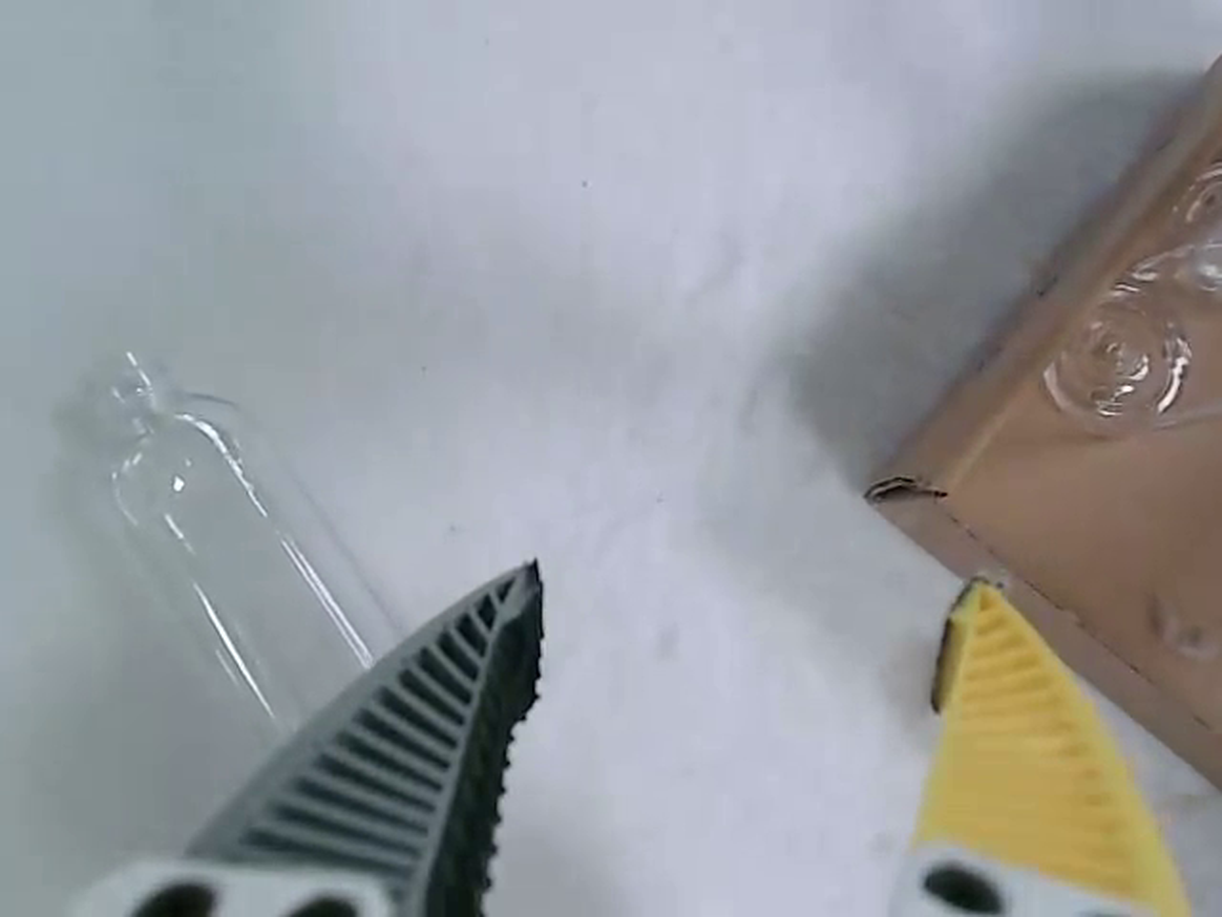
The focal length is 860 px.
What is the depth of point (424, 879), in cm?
7.9
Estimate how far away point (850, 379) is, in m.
0.211
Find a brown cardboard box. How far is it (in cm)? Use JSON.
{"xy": [999, 486], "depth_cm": 20.8}
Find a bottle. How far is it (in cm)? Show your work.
Location: (239, 554)
Edge pixels: (155, 584), (294, 479)
Apparent span = sqrt((294 - 155)^2 + (584 - 479)^2) = 174 px
Physical span ≈ 4.2 cm
Depth = focal length * physical span / apparent span = 860 * 4.2 / 174 = 20.8 cm
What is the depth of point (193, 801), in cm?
21.3
